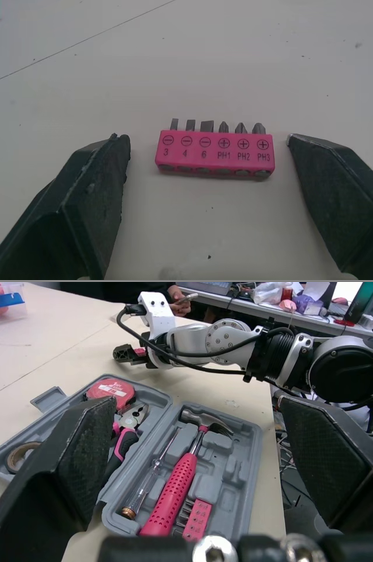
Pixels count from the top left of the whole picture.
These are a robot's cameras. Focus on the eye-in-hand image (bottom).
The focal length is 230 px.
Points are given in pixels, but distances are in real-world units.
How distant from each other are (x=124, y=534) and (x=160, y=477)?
69 millimetres

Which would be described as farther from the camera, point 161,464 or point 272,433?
point 272,433

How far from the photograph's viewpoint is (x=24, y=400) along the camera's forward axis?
1.042 ft

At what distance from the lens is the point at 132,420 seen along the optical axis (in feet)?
0.944

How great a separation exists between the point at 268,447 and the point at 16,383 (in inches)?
15.07

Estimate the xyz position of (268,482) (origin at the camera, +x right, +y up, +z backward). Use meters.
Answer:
(0.095, -0.071, -0.264)

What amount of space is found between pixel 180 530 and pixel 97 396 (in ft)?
0.662

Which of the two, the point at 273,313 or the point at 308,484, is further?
the point at 273,313

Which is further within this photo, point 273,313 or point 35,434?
point 273,313

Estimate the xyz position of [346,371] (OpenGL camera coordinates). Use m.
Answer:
(0.164, 0.050, -0.233)

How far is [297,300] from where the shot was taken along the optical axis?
3.644ft

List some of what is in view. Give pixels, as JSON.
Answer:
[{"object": "thin clear-handled driver", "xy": [148, 480]}]

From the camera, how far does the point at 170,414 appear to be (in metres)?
0.305

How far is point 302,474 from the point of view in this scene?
0.082 metres

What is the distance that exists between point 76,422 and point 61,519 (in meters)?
0.027

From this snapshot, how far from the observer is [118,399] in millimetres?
307

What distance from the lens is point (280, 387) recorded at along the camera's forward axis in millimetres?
293

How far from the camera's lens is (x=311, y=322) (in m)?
1.063
